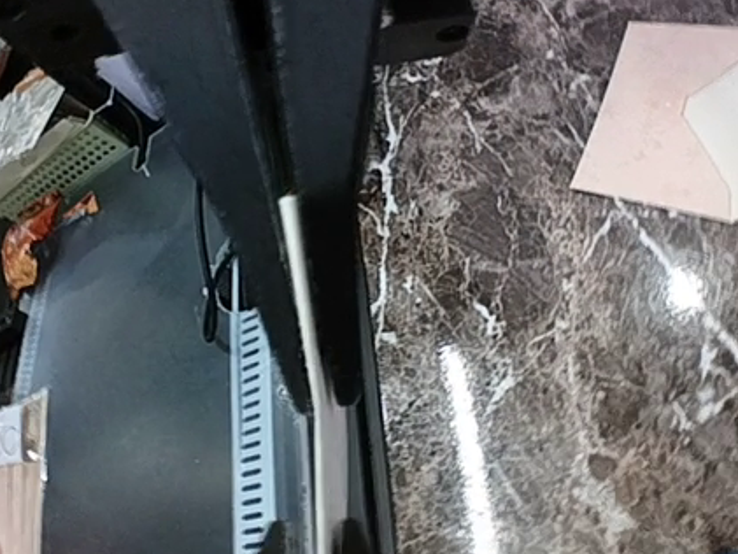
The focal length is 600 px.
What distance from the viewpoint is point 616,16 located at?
42.8 cm

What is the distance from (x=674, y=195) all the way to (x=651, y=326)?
0.087 meters

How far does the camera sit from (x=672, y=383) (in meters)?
0.302

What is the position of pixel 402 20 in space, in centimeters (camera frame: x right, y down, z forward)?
(0.8, -5.5, 12.1)

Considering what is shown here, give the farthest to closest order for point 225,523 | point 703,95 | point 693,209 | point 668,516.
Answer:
point 225,523, point 703,95, point 693,209, point 668,516

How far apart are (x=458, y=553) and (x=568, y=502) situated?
0.070 metres

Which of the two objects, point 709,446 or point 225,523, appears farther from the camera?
point 225,523

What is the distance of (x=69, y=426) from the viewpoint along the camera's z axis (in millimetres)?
556

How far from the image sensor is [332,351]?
0.302ft

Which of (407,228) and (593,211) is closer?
(593,211)

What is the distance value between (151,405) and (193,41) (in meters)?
0.483

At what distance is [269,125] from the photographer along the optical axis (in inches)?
3.37

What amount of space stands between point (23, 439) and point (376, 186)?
0.473 meters

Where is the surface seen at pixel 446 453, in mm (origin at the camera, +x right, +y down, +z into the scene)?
(48, 107, 354)

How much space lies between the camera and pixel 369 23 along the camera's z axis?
8.0cm

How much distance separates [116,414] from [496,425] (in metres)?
0.364

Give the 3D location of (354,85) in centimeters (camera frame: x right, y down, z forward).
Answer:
(-0.2, -2.7, 8.2)

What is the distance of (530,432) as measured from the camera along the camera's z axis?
0.333 m

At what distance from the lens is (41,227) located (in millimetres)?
719

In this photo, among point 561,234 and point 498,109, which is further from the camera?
point 498,109

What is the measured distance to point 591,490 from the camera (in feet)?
0.984

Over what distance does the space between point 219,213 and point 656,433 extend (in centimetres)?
29.1

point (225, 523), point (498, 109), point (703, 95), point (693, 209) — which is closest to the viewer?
point (693, 209)
